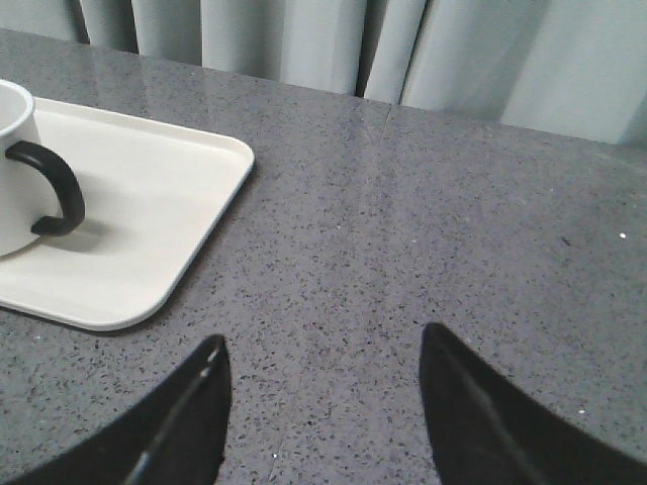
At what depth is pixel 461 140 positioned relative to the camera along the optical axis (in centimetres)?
50.8

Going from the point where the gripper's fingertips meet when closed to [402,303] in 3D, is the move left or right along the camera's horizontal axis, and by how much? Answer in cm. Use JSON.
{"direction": "right", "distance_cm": 5.2}

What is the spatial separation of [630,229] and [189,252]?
1.162 ft

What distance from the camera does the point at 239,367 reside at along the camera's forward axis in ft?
0.931

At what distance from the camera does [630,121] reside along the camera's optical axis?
51.5cm

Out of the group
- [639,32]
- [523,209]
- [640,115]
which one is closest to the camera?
[523,209]

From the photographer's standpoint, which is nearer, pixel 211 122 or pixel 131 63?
pixel 211 122

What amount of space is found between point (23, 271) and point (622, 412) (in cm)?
37.1

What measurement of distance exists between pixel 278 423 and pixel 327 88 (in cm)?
40.9

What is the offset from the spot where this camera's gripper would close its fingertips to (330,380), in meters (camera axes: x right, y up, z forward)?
(0.002, -0.053, 0.165)

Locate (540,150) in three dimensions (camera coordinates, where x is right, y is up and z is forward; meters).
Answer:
(0.222, 0.082, 0.507)

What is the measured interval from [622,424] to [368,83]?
41.1 centimetres

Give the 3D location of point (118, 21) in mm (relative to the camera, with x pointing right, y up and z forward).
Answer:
(-245, 254, 611)

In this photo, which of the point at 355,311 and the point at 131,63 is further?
the point at 131,63

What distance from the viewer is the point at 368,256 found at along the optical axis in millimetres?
365

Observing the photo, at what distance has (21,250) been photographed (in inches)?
13.25

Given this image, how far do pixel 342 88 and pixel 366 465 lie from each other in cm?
42.6

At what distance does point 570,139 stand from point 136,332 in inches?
18.36

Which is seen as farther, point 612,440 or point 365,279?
point 365,279

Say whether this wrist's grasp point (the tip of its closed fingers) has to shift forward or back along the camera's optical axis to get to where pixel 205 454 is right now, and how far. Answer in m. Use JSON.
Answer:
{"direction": "back", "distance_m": 0.026}

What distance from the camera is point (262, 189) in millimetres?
416

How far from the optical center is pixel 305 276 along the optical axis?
343 mm

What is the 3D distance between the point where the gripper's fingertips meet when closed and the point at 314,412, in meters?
0.164

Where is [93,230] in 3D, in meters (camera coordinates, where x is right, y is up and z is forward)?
(-0.162, 0.000, 0.357)

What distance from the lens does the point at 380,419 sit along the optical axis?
0.267 meters

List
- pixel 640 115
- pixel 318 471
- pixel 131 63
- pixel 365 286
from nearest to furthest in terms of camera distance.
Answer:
pixel 318 471
pixel 365 286
pixel 640 115
pixel 131 63

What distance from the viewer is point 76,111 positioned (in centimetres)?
46.8
